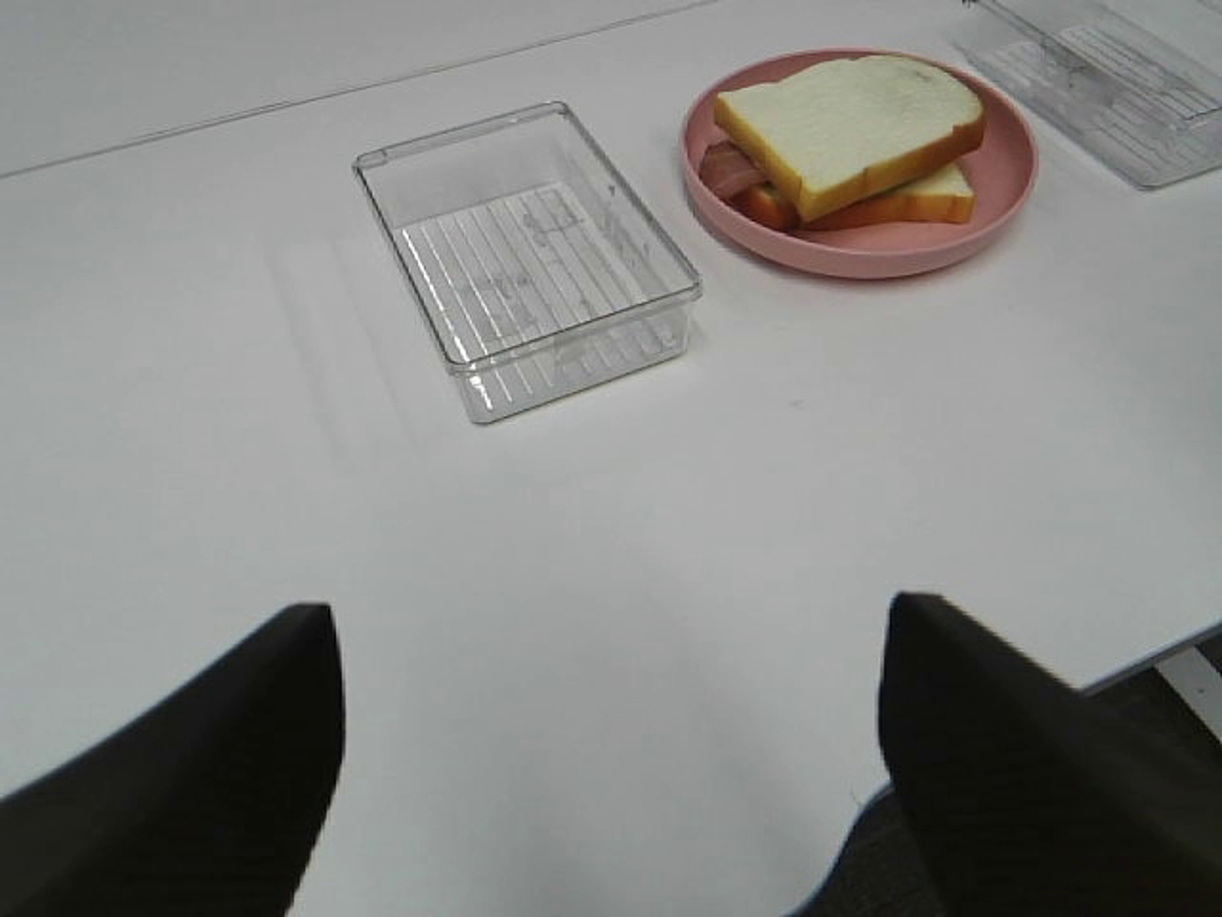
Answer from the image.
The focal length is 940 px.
In reality, the bread slice at (846,128) is 134 mm wide.
From where the picture was taken, the plate is about 541 mm away.
